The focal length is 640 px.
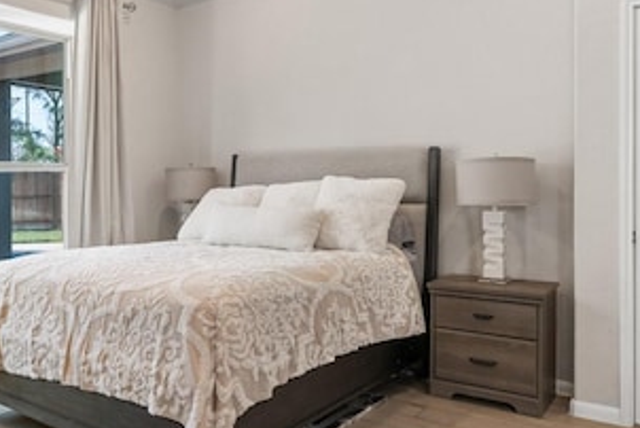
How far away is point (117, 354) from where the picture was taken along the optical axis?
2.30 metres

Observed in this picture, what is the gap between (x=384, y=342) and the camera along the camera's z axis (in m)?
3.54

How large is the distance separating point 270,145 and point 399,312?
1785 millimetres

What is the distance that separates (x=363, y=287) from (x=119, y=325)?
126 centimetres

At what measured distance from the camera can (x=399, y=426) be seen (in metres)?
3.18

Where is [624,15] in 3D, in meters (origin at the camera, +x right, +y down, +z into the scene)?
(1.38, -0.93, 3.22)

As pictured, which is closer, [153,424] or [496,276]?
[153,424]

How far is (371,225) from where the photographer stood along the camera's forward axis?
11.9 ft

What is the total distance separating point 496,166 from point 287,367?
1.62 metres

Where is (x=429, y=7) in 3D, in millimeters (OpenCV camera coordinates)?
(649, -1285, 4093)

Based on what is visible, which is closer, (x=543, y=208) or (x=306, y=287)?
(x=306, y=287)

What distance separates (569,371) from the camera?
12.2ft

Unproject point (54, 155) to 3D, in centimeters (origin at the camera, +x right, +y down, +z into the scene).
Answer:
(-197, -43, 449)

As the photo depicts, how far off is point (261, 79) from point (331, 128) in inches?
27.7

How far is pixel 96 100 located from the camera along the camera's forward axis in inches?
165

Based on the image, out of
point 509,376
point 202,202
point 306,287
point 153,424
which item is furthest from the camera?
point 202,202

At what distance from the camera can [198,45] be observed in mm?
5033

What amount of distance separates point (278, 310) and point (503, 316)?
143 centimetres

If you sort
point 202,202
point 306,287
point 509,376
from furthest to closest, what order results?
point 202,202 > point 509,376 > point 306,287

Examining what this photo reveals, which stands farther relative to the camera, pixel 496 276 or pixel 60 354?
pixel 496 276

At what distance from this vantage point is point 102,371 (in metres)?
2.33

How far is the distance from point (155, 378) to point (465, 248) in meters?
2.33

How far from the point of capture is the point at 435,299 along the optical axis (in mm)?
3639
